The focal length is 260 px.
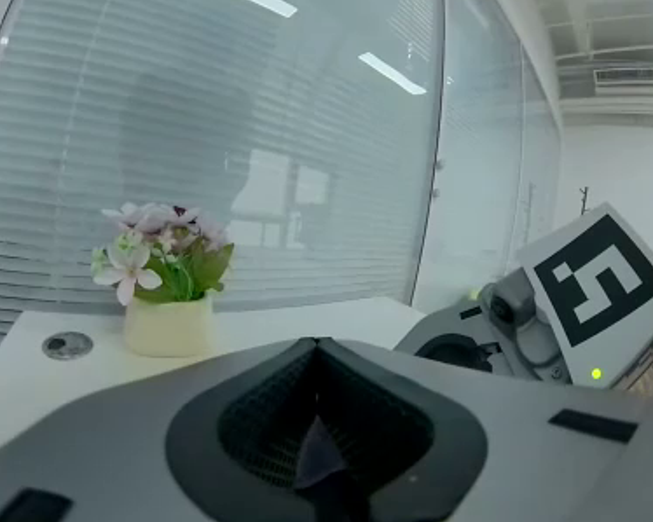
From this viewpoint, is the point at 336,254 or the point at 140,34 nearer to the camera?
the point at 140,34

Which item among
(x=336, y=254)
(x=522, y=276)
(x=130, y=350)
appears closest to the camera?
(x=522, y=276)

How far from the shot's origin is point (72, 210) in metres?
0.298

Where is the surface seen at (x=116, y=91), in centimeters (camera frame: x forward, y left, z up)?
(27.9, 32.2, 24.4)

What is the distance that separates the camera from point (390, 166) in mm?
655

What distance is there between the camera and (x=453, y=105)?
768 millimetres

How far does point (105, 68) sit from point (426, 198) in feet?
2.766

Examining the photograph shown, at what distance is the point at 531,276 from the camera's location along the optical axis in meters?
0.129

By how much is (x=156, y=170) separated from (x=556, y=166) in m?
3.204

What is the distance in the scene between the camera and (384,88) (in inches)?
22.72

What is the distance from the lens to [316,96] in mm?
478

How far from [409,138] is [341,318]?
517 millimetres

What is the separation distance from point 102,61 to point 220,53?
198 millimetres

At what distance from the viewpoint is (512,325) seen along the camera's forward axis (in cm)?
13.6

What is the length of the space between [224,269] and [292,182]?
23.5 centimetres

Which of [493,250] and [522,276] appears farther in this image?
[493,250]

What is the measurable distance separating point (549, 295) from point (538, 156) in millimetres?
2227

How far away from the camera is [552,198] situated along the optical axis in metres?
2.110

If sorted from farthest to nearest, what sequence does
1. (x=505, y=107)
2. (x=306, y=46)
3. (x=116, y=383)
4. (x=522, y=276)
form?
(x=505, y=107) > (x=306, y=46) > (x=116, y=383) > (x=522, y=276)

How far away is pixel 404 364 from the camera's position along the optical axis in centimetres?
8.9

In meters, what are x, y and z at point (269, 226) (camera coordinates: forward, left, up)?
(0.502, 0.110, 0.066)

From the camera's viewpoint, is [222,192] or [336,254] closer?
[222,192]

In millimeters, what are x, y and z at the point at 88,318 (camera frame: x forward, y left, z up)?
(321, 356, -103)
